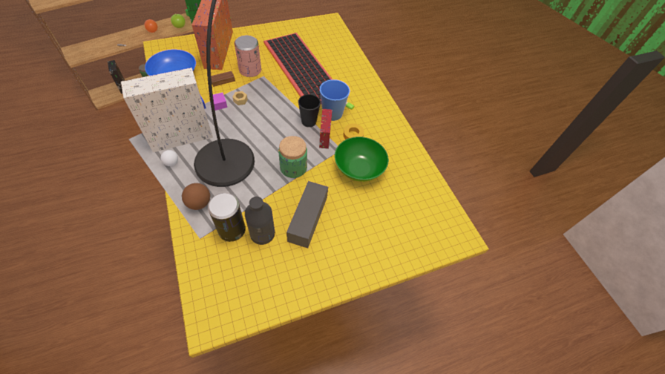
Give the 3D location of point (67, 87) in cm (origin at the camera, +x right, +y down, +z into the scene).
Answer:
(-159.6, -60.0, 219.8)

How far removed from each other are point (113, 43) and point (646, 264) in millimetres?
2747

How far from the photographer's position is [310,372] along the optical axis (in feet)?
4.70

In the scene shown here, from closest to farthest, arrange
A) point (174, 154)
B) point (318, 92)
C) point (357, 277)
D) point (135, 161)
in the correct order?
point (357, 277)
point (174, 154)
point (318, 92)
point (135, 161)

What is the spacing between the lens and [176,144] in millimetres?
1016

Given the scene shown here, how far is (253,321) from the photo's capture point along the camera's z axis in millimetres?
781

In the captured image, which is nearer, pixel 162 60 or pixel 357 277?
pixel 357 277

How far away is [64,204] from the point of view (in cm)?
176.5

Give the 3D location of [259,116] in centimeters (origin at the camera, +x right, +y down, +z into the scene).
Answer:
(-22.2, -21.3, 110.8)

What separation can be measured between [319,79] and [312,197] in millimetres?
480

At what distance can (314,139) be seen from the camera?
1.07 m

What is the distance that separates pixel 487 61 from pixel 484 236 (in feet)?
4.72

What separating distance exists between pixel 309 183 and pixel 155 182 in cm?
126.6

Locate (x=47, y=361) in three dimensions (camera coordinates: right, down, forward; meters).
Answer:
(-1.088, 0.667, 1.394)

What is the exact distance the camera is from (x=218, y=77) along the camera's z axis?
3.830ft

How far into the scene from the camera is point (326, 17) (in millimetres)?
1426

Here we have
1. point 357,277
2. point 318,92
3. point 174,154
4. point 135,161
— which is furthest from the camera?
point 135,161

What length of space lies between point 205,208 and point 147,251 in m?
0.94

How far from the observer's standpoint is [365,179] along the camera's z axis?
947mm

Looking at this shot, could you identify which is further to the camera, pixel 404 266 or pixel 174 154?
pixel 174 154

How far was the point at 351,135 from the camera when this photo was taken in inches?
42.08

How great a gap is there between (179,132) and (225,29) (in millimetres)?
463

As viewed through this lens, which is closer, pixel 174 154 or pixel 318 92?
pixel 174 154
